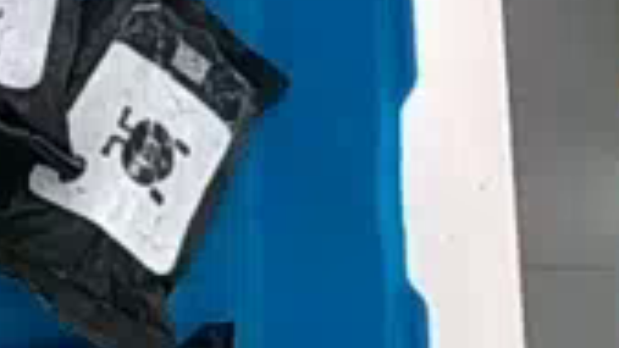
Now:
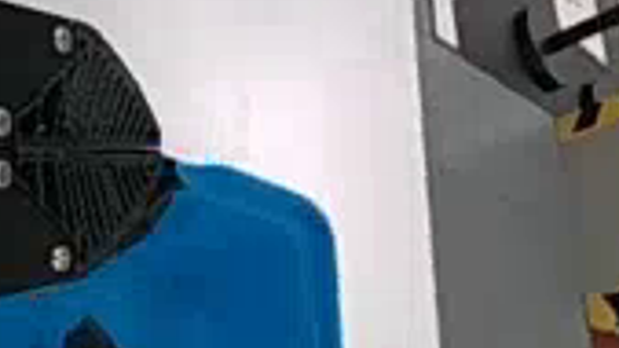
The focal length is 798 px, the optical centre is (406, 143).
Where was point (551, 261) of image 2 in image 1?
[596, 43]
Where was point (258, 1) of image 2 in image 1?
out of view
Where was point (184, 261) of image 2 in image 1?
out of view
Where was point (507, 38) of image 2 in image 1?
out of view
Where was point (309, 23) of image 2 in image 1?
out of view
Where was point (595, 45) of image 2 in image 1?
out of view
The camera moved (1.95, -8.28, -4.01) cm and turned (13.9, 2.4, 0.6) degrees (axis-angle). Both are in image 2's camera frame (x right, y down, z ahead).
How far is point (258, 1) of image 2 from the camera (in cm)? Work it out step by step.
Same point in image 1: out of view, so can't triangulate
Depth by eye ≈ 53.8 cm
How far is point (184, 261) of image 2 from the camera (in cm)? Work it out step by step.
Same point in image 1: out of view, so can't triangulate
Depth by eye ≈ 40.0 cm
